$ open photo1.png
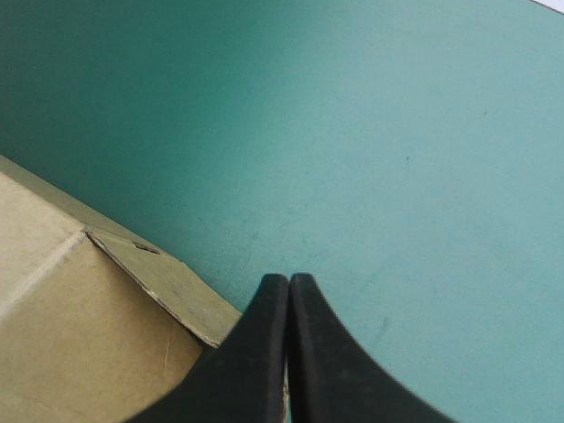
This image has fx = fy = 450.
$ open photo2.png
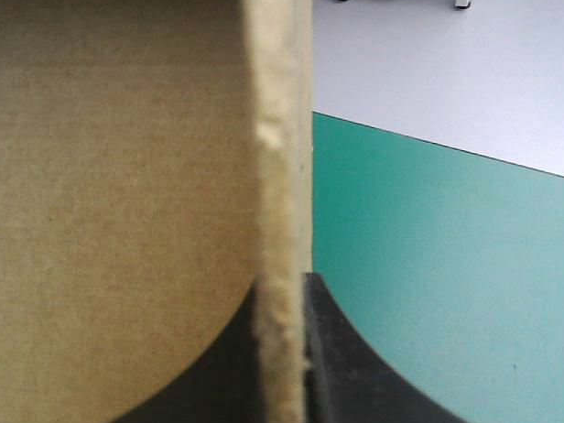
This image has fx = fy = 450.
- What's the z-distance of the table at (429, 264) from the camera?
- 47.3 centimeters
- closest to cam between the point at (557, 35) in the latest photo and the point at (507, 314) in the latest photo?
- the point at (507, 314) in the latest photo
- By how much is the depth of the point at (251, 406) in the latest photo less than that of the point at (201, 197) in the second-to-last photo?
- 32.8 centimeters
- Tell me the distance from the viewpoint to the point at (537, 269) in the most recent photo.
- 44.2 centimeters
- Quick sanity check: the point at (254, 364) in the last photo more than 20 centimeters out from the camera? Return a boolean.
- false
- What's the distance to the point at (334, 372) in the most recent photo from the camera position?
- 7.6 centimeters
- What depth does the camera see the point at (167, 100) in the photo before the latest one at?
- 40.9 centimeters
